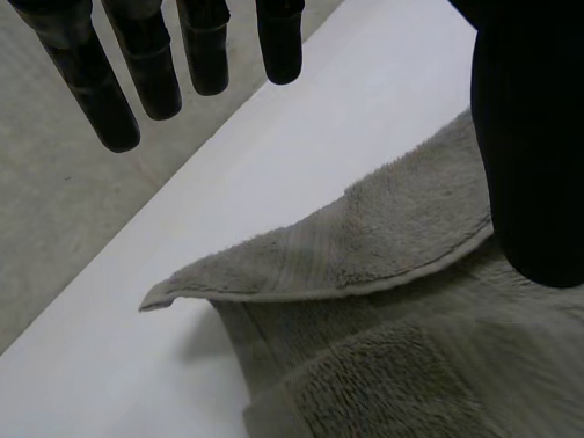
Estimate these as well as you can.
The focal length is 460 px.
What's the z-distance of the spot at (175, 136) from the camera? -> 62.1 centimetres
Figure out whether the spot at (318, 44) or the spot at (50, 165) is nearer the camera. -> The spot at (50, 165)
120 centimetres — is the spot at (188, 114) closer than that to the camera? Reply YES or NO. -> YES
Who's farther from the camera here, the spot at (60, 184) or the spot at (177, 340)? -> The spot at (60, 184)
